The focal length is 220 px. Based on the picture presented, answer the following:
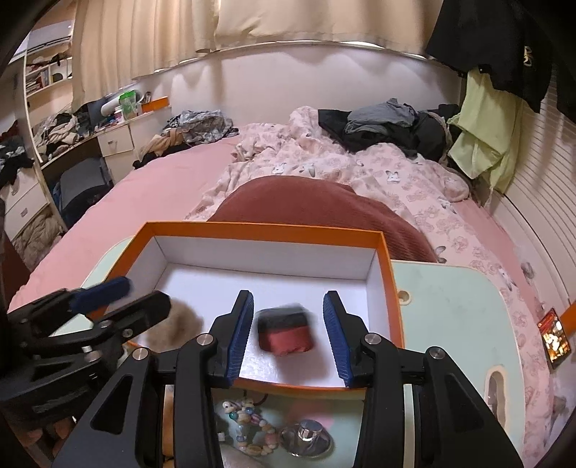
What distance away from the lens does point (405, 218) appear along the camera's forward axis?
16.86 inches

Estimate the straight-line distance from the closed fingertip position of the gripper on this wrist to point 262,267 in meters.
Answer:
0.10

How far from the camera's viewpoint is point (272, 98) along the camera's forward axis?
3.544 ft

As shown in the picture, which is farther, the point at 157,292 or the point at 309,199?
the point at 309,199

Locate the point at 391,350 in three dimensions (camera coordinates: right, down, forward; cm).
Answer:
(3.8, 4.0, 6.7)

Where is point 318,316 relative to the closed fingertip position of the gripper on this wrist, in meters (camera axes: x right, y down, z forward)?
(0.028, 0.031, 0.063)

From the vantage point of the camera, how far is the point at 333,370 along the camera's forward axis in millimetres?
156

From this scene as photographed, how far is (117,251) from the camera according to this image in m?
0.28

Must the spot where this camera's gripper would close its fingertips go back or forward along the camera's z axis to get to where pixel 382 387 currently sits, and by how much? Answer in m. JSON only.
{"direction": "back", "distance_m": 0.078}

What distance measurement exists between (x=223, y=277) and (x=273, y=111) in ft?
3.94

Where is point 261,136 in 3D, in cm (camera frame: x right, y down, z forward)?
(-10.8, -45.4, 87.6)

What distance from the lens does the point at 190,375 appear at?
0.06 metres

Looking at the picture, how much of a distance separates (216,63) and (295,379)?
59.06 inches

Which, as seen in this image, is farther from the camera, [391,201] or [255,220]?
[391,201]

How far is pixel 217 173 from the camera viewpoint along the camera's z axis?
2.724 feet

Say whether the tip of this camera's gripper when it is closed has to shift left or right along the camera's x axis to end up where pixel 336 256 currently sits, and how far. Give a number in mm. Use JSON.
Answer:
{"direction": "right", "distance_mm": 44}

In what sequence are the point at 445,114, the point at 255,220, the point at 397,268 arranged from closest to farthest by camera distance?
the point at 397,268 → the point at 255,220 → the point at 445,114

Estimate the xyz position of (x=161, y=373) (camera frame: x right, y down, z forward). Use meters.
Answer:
(-0.045, 0.047, 0.060)

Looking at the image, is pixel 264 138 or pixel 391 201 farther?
pixel 264 138

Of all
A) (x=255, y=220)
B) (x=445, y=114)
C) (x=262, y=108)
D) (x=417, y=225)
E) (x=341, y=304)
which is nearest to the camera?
(x=341, y=304)

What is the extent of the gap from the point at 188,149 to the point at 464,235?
52.80 inches

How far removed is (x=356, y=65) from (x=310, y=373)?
1301 millimetres

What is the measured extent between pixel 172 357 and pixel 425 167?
0.87m

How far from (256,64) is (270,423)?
4.654ft

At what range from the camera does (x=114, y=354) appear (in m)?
0.07

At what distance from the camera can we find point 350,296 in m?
0.20

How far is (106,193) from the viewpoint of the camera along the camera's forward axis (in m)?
1.17
